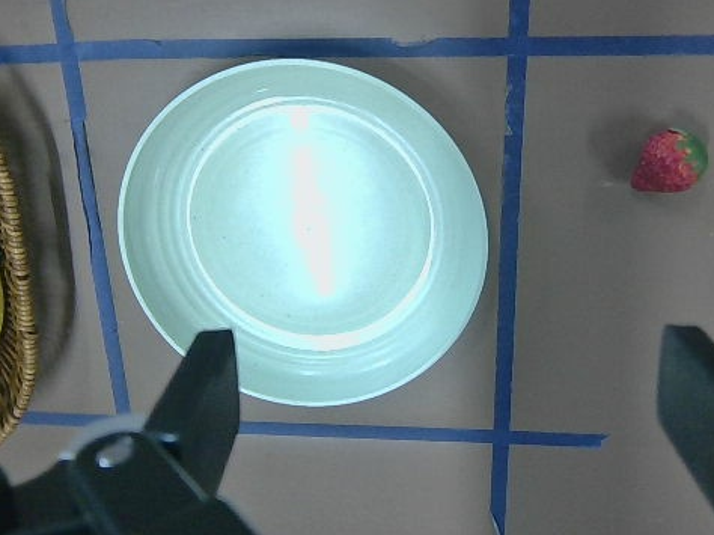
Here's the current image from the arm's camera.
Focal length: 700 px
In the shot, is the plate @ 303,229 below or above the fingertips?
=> Above
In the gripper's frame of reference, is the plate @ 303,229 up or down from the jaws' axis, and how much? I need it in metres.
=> 0.038 metres down
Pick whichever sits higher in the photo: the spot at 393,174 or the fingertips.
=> The spot at 393,174
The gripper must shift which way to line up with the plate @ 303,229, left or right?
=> Left
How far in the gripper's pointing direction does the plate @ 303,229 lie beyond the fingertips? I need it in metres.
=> 0.223 metres
